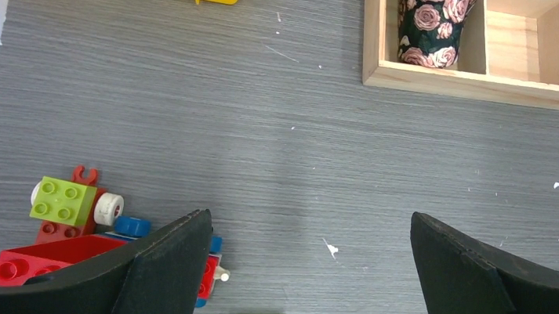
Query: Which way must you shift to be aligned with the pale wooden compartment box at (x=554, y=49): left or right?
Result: right
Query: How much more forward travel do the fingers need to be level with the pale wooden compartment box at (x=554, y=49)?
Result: 27.6 centimeters
